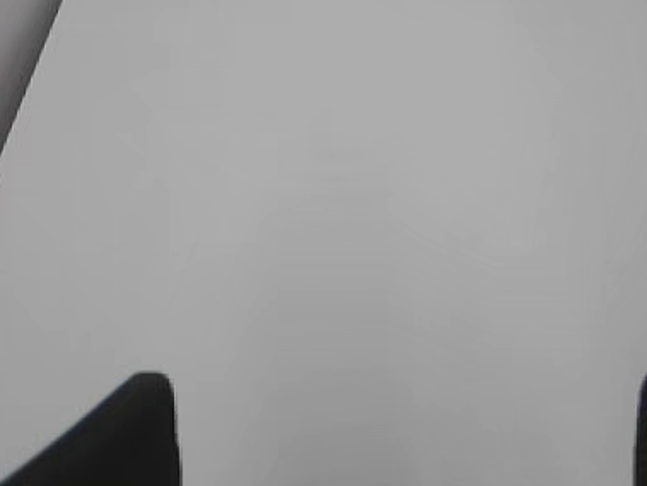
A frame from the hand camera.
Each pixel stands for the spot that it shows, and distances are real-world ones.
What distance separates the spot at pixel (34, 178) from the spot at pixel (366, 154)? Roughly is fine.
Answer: Roughly 20 cm in a straight line.
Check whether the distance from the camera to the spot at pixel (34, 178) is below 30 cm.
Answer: no
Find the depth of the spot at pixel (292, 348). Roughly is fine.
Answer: Roughly 42 cm.
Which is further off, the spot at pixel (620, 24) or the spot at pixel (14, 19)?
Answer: It's the spot at pixel (14, 19).
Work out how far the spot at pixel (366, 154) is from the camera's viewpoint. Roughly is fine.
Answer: Maybe 50 cm.
